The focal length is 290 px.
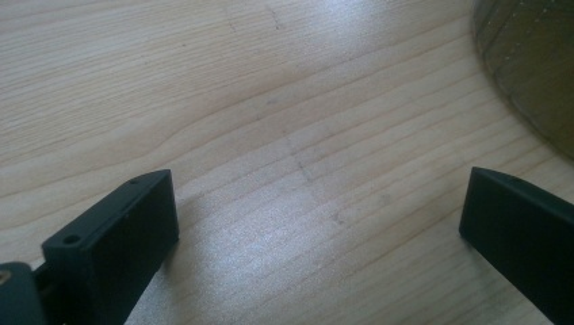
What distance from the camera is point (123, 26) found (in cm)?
13.9

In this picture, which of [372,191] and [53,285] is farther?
[372,191]

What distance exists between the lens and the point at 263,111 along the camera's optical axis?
0.388 feet

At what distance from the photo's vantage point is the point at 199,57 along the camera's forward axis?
0.131m

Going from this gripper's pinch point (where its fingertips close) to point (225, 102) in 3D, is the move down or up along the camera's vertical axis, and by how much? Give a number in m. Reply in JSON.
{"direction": "up", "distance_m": 0.032}

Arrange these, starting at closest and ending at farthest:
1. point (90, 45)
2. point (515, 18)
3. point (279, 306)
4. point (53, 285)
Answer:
1. point (53, 285)
2. point (279, 306)
3. point (515, 18)
4. point (90, 45)

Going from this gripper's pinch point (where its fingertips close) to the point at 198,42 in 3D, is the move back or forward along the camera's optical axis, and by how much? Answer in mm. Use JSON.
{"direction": "forward", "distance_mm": 21}

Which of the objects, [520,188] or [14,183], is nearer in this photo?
[520,188]

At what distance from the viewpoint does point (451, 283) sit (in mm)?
90

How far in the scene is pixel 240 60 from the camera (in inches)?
5.12

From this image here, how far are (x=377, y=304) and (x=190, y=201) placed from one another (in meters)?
0.069

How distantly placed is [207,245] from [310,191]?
39 mm

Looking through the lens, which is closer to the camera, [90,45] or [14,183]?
[14,183]

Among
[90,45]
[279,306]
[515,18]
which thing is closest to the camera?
[279,306]

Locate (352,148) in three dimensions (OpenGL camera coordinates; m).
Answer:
(0.025, 0.005, -0.111)

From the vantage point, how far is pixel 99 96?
12.2cm

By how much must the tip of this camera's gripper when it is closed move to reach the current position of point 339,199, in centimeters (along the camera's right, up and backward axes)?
(0.9, -0.5, 1.1)

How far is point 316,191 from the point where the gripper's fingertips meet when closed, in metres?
0.010

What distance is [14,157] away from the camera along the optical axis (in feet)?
0.360

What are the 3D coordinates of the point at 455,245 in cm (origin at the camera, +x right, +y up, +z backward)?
(5.5, -2.7, -9.5)

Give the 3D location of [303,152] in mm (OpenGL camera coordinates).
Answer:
(6, 4, -111)

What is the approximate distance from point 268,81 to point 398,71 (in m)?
0.057

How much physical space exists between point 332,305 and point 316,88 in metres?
0.082

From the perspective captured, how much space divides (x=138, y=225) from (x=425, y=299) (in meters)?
0.084

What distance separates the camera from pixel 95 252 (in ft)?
0.179

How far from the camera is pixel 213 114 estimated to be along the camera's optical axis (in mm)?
118

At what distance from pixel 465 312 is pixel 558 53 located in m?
0.090
